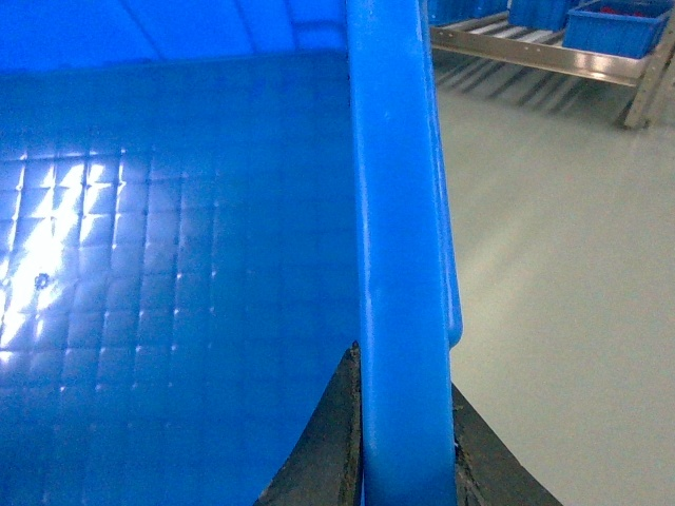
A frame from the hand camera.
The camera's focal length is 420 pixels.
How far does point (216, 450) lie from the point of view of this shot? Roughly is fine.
0.22 m
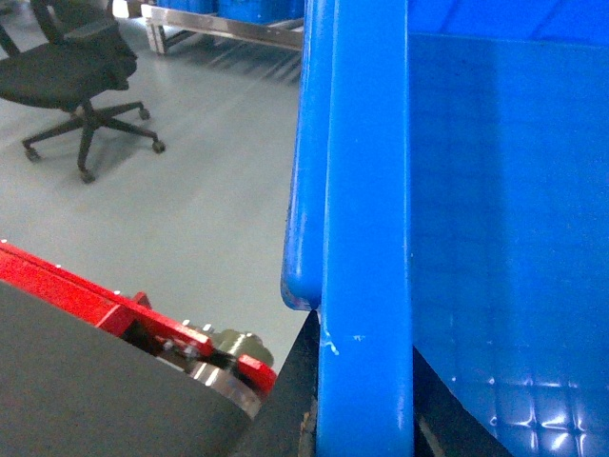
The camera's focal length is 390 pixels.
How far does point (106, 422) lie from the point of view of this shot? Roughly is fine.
0.32 m
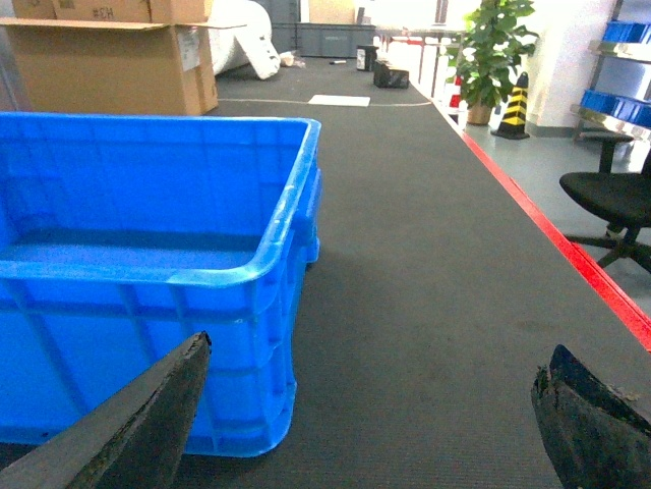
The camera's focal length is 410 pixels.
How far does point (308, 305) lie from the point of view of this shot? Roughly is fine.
0.46 m
